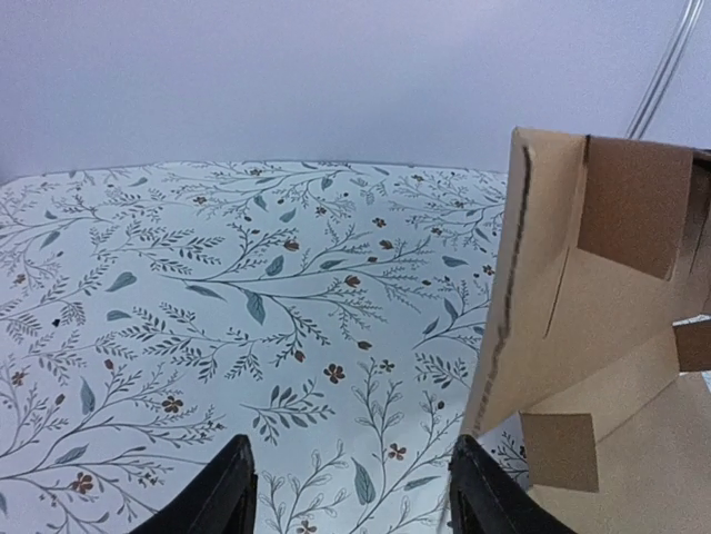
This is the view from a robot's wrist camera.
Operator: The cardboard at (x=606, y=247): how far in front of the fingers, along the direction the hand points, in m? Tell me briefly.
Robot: Looking down the gripper's axis, the fingertips are behind the cardboard at (x=606, y=247) by 0.085 metres.
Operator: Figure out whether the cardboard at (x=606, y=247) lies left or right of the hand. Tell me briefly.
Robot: Relative to the end effector, the cardboard at (x=606, y=247) falls on the right.
